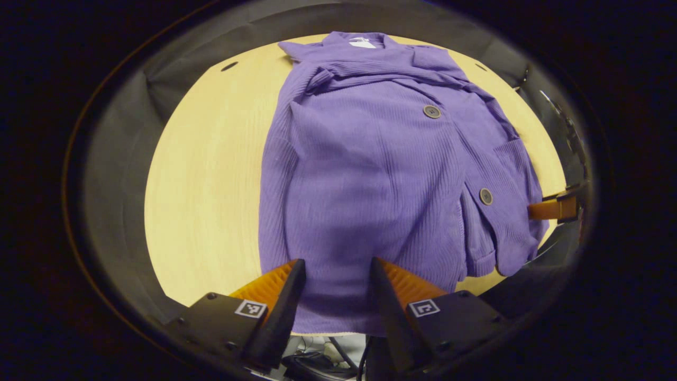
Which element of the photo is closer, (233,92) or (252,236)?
(252,236)

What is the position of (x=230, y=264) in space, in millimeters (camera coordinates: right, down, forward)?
(-143, 105, 170)

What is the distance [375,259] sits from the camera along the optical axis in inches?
5.50

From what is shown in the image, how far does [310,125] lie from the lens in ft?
0.55

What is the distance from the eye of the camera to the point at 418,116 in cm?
17.3

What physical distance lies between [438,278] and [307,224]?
0.14 meters

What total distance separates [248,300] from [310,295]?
0.08 metres

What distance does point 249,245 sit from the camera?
174 mm

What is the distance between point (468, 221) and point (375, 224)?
0.11m

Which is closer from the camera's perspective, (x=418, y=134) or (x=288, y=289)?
(x=288, y=289)

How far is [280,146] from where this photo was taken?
6.24 inches

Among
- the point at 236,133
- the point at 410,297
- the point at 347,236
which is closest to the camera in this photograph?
the point at 410,297

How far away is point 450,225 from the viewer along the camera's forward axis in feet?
0.48

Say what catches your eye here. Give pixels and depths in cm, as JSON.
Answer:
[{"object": "pale wooden counter", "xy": [206, 174], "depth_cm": 20.0}, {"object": "garment", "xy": [381, 174], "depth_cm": 16.2}]

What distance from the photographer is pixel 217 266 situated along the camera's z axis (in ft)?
0.56

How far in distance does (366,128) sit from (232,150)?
188mm

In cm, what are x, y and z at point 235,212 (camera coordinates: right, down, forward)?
(-13.0, 2.7, 18.3)

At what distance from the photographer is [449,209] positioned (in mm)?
148
